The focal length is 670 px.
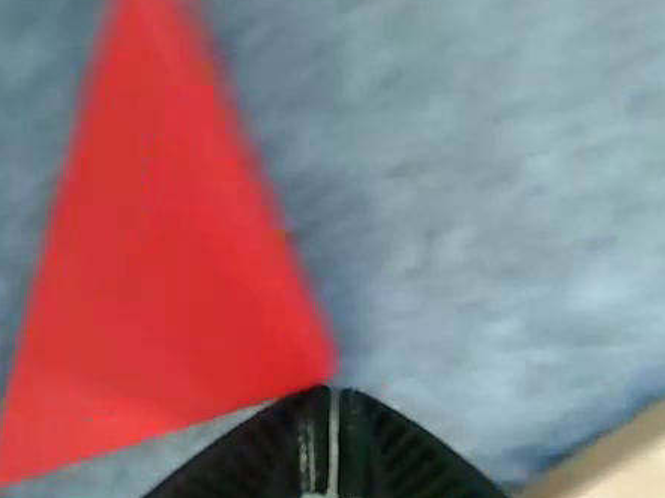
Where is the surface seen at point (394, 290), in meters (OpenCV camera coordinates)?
(0.010, 0.007, 0.113)

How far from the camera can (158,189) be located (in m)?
0.108

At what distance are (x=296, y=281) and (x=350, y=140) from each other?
0.083 feet

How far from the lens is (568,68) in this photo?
0.097 metres

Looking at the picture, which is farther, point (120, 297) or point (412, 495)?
point (120, 297)

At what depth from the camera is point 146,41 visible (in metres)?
0.098

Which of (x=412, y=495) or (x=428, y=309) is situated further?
(x=428, y=309)

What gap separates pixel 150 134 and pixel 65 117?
1.4 cm

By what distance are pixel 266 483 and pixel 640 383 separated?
0.067 metres

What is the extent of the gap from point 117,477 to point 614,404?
0.095 metres

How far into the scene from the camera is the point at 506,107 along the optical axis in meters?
0.100

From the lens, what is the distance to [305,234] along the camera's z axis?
0.111 metres

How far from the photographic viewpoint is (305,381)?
120 millimetres

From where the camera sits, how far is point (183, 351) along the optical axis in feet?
0.392

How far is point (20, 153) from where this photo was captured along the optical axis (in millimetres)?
110

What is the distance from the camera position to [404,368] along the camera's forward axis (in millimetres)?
119

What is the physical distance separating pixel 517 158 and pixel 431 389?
44 mm

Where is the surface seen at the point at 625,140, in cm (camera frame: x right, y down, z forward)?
(4.4, -1.6, 10.0)

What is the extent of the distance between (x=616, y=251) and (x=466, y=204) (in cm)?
2.6

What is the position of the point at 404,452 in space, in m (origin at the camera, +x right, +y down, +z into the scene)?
(0.011, 0.031, 0.102)

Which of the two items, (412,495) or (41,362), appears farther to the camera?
(41,362)
